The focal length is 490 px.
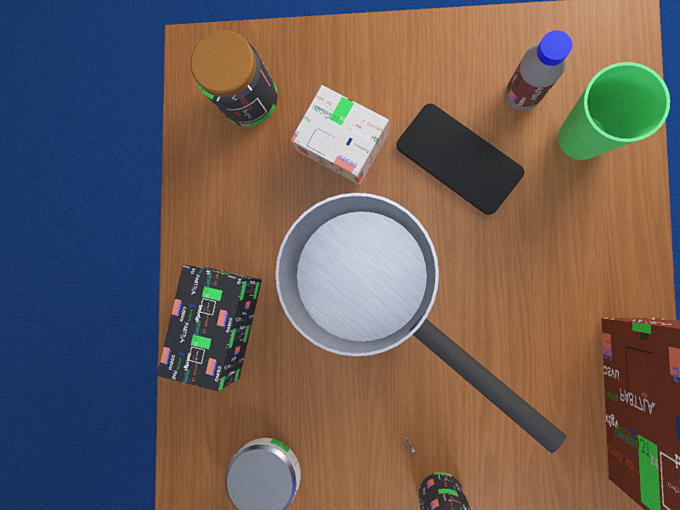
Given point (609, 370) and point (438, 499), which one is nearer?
point (438, 499)

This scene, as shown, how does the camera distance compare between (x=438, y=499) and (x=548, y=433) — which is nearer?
(x=548, y=433)

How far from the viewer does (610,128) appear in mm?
567

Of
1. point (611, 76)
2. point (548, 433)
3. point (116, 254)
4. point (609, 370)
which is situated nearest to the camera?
point (548, 433)

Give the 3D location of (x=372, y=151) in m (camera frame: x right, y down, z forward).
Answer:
(0.038, -0.121, 0.572)

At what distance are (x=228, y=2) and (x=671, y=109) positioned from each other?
4.450 ft

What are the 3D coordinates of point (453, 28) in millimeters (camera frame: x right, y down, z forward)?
(142, -284, 611)

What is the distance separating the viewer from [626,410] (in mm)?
511

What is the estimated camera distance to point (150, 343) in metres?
1.488

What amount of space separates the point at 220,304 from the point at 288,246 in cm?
9.8

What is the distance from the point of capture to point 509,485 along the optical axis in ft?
1.862

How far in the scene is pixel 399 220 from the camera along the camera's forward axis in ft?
1.881

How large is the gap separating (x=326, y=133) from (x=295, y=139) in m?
0.038

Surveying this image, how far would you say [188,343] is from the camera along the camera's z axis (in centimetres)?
53.7

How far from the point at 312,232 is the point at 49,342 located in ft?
4.277

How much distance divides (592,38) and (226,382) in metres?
0.599

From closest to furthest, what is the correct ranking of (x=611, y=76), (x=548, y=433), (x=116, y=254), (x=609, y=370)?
(x=548, y=433) < (x=611, y=76) < (x=609, y=370) < (x=116, y=254)

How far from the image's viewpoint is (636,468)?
0.493 metres

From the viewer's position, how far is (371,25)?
2.043ft

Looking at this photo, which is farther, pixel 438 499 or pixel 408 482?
pixel 408 482

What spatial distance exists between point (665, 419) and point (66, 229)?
1614 millimetres

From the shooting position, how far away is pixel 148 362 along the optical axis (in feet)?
4.870

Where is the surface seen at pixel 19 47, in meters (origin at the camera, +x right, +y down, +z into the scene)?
(-1.054, -0.683, 1.602)
